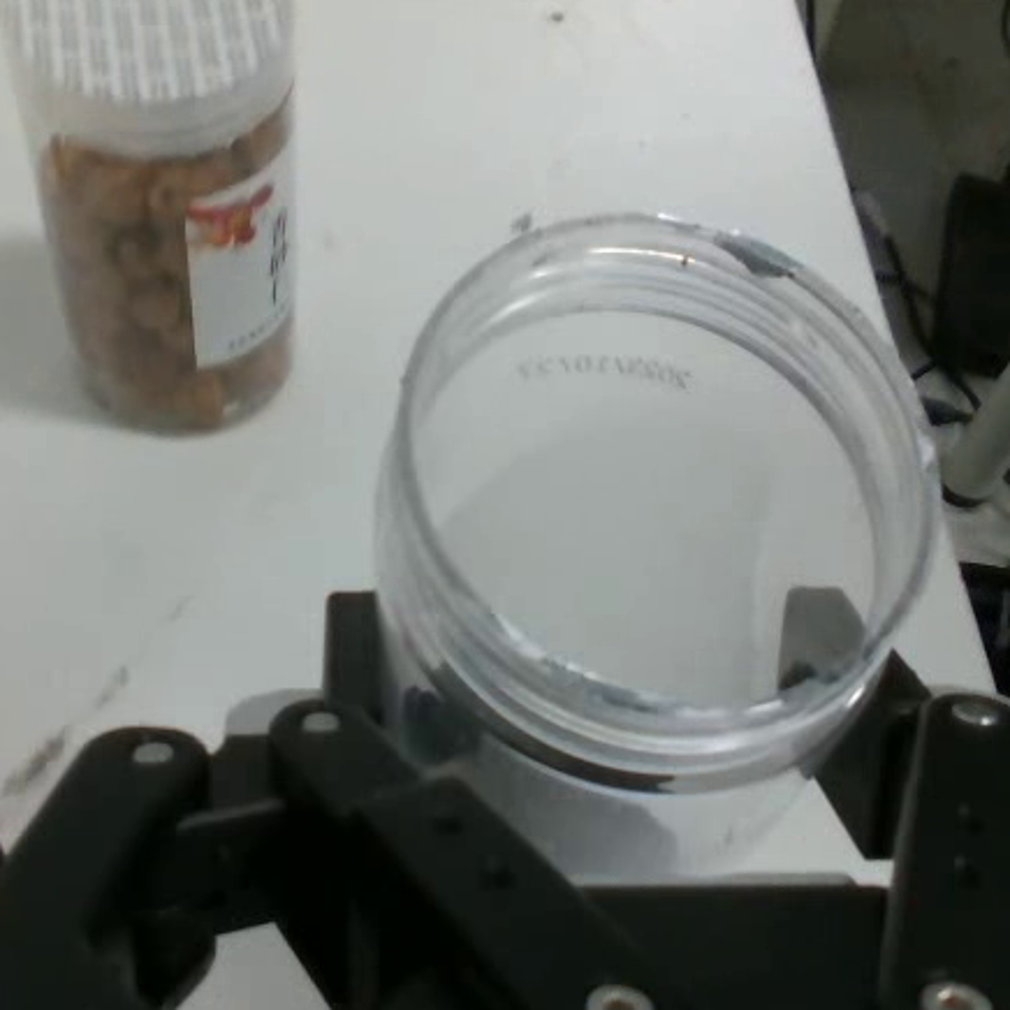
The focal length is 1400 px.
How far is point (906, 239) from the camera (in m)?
1.172
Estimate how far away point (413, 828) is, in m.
0.116
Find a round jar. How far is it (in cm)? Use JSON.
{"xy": [154, 56], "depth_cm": 29.4}
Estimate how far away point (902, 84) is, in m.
1.272
